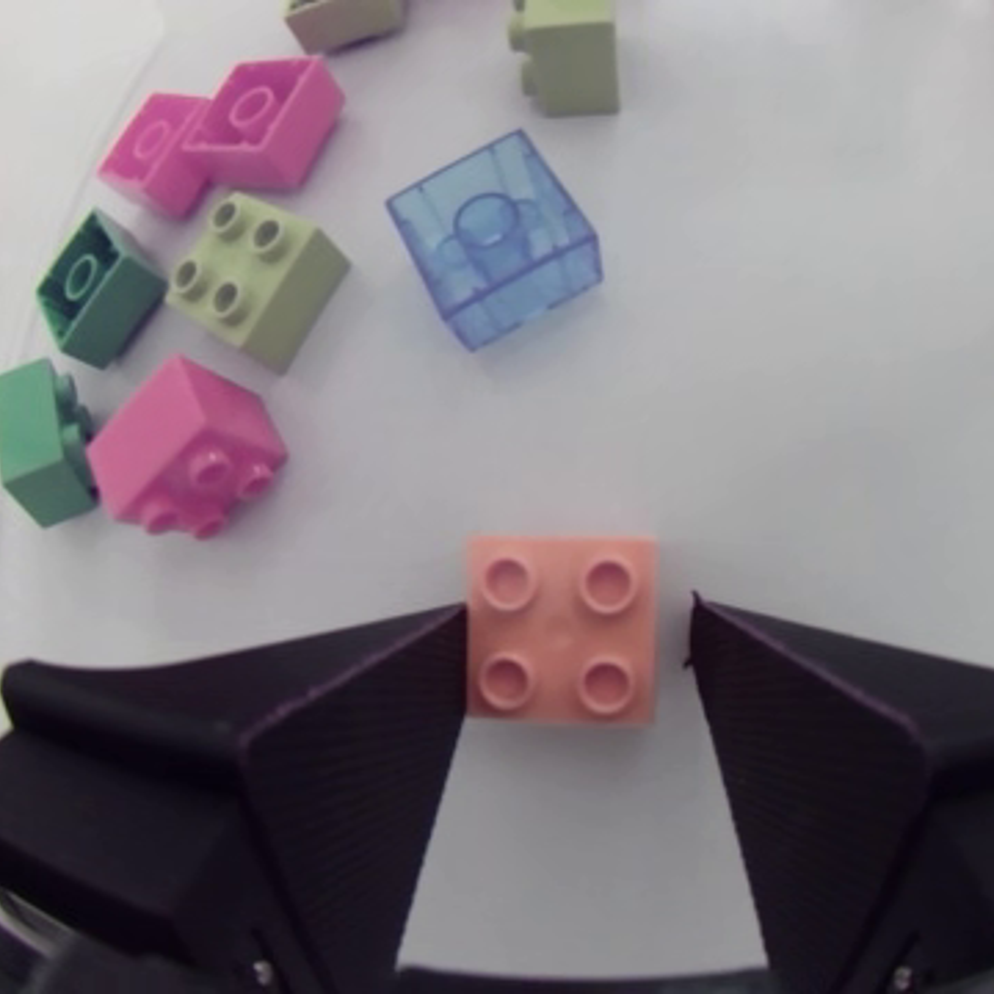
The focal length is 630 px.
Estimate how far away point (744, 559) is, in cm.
11.5
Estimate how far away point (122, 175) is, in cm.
13.1
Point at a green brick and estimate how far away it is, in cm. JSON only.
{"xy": [263, 266], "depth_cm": 11.8}
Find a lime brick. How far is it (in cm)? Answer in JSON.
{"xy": [564, 28], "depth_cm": 11.0}
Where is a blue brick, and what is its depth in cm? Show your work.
Position in the image: (490, 222)
Opposite edges: (424, 279), (569, 198)
Span in pixels = sqrt((569 - 424)^2 + (279 - 198)^2) = 166 px
Real span ≈ 3.0 cm
Distance from the camera = focal length * real span / span in pixels = 630 * 3.0 / 166 = 11.4 cm
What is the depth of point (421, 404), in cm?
12.7
